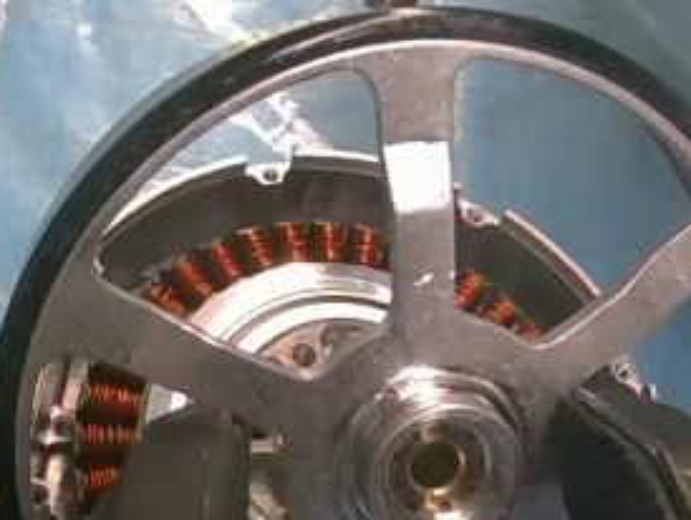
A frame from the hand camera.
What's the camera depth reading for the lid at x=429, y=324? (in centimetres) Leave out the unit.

9.2

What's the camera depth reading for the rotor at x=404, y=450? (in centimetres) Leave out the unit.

9.3

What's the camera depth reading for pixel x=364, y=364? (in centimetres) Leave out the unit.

9.2

